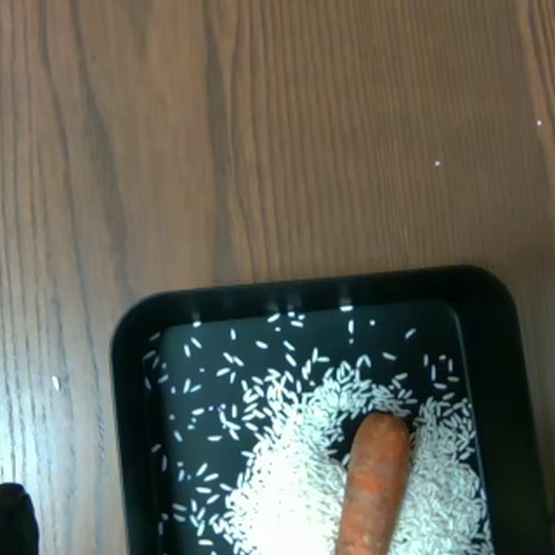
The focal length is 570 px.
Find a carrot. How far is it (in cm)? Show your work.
Location: (382, 441)
Edges: (341, 516), (394, 525)
Apparent size = √((394 − 341)² + (525 − 516)²) = 54 px
Actual size ≈ 2.6 cm
Depth = focal length × actual size ÷ apparent size = 570 × 2.6 ÷ 54 = 27.4 cm
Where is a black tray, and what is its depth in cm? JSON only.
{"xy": [451, 302], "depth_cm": 29.9}
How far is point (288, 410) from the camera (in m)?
0.281
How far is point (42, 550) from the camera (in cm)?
25.6
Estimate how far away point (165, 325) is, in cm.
27.2
